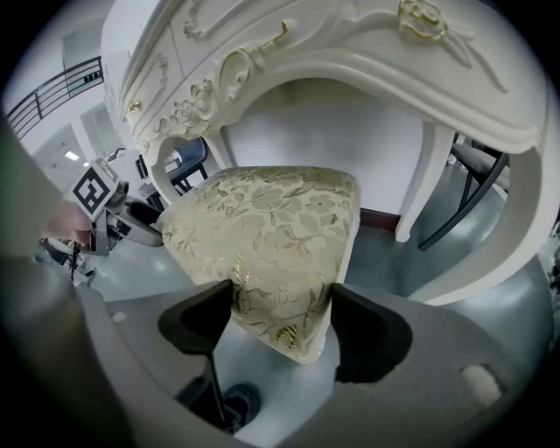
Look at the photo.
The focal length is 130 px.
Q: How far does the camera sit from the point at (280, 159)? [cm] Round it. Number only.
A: 60
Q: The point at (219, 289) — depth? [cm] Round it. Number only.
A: 7
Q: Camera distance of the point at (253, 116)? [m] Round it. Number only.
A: 0.50
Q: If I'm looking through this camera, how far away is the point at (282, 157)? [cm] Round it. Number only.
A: 59
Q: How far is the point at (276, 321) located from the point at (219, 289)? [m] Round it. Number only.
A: 0.04
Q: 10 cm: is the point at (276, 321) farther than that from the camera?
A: no
